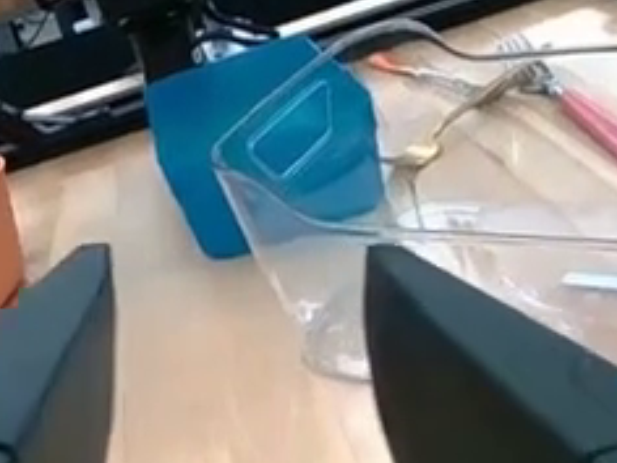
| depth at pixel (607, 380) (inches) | 3.0 |
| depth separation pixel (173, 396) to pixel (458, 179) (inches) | 4.7 |
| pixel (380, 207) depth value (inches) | 20.0 |
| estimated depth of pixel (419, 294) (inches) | 3.7 |
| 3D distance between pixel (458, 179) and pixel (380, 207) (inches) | 2.0 |
